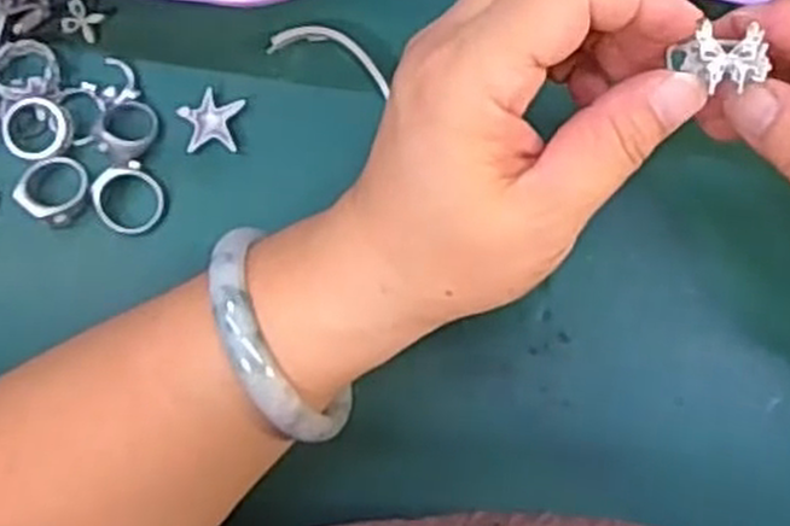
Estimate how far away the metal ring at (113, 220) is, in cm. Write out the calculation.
Edge pixels: (91, 200), (166, 200)
True size: about 2.7 cm
Apparent size = 166 - 91 = 75 px
Focal length: about 940 px
Depth = focal length * true size / apparent size = 940 * 2.7 / 75 = 33.8 cm
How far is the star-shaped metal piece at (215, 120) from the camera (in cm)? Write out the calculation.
Edge pixels: (176, 109), (243, 109)
True size: about 2.5 cm
Apparent size = 243 - 176 = 67 px
Depth = focal length * true size / apparent size = 940 * 2.5 / 67 = 35.1 cm
